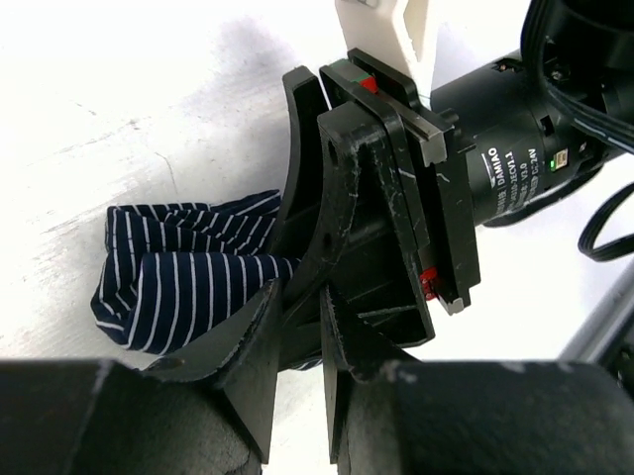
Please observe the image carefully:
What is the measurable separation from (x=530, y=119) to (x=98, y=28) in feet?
0.59

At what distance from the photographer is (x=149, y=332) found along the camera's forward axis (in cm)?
14.8

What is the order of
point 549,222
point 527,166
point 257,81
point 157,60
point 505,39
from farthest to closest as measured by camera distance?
point 549,222 → point 505,39 → point 257,81 → point 157,60 → point 527,166

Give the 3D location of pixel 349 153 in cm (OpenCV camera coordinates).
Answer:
(0.9, -2.3, 10.1)

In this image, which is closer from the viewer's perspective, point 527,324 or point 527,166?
point 527,166

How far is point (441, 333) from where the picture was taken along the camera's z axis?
279 millimetres

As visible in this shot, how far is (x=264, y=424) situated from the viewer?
0.10m

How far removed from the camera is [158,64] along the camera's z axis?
181 millimetres

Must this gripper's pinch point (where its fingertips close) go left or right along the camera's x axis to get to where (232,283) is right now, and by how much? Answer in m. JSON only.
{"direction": "left", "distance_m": 0.029}

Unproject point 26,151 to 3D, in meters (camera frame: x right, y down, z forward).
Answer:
(-0.117, -0.037, 0.156)

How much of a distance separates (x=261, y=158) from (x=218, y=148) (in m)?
0.02

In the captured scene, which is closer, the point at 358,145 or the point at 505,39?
the point at 358,145

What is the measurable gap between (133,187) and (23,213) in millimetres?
43

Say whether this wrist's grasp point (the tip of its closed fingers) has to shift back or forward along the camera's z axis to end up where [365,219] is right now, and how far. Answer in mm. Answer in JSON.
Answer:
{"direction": "back", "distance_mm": 25}

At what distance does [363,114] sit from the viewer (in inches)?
4.20

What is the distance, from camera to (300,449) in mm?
221

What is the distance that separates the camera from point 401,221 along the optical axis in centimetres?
12.0

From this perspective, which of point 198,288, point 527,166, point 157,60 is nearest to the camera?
point 527,166

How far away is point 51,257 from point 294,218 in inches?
4.06

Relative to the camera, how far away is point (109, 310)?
15.7 centimetres

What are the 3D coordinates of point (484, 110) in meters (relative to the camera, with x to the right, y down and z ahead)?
(0.058, -0.045, 0.133)

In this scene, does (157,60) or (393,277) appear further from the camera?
(157,60)

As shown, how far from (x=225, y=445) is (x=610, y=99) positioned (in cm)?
15.4

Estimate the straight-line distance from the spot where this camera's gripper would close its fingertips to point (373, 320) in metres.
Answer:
0.03

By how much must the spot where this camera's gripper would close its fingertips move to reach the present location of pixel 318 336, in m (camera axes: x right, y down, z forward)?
(0.006, 0.022, 0.013)

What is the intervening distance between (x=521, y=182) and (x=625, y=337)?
0.40 meters

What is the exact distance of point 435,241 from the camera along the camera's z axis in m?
0.14
